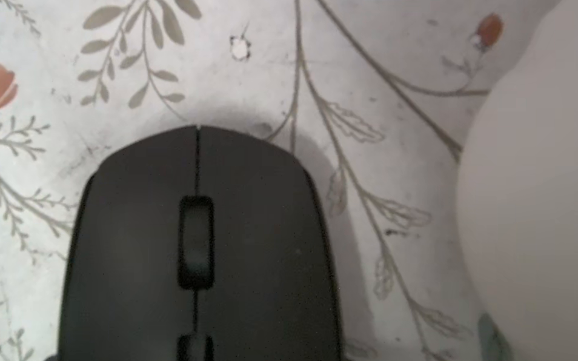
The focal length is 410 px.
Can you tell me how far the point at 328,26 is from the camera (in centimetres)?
10.8

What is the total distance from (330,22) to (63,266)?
0.092 m

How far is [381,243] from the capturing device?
0.109 m

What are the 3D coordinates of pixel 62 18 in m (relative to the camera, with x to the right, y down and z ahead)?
(-0.061, -0.041, 0.098)

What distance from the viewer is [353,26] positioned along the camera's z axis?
0.109 meters

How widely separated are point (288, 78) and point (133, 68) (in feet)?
0.134

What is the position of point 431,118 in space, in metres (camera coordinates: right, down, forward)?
(0.034, -0.015, 0.112)

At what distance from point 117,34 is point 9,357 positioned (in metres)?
0.085

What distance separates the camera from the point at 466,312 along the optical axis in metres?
0.112

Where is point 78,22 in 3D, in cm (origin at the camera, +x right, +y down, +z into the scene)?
(-5.7, -4.0, 9.9)

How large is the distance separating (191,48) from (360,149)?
0.050 metres

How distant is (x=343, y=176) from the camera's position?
108 mm

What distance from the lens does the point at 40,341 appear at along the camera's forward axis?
0.097 m

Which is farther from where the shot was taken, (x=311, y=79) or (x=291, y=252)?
(x=311, y=79)

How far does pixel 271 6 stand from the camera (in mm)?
106

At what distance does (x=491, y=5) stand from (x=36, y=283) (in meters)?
0.135

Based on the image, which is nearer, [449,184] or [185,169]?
[185,169]

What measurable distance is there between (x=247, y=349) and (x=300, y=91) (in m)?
0.060

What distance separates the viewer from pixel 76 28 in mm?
99

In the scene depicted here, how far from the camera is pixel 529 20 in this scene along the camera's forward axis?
0.380 ft

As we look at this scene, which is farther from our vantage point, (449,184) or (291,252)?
(449,184)
